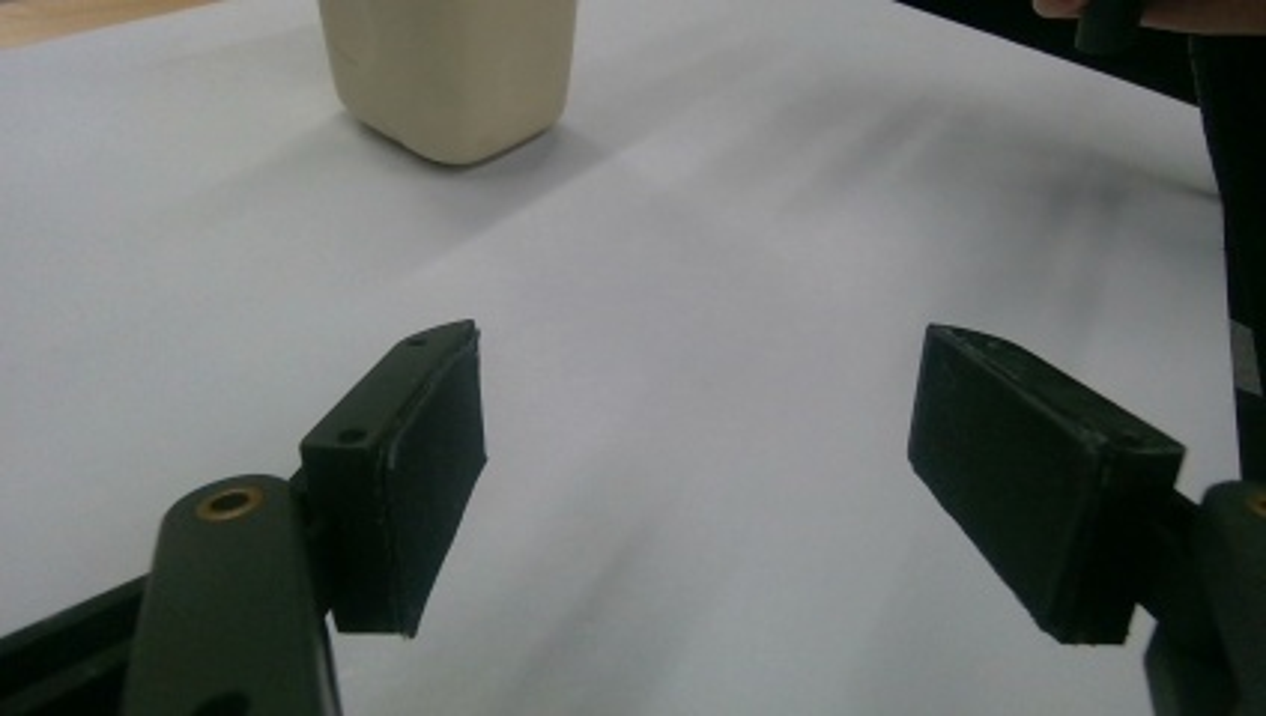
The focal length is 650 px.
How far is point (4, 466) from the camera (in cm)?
15.8
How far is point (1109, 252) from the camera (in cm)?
31.1
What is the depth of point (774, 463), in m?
0.196
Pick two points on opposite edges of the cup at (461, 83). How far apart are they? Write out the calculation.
True size ≈ 9.5 cm
Opposite edges: (335, 83), (565, 83)
Apparent size = 565 - 335 = 230 px
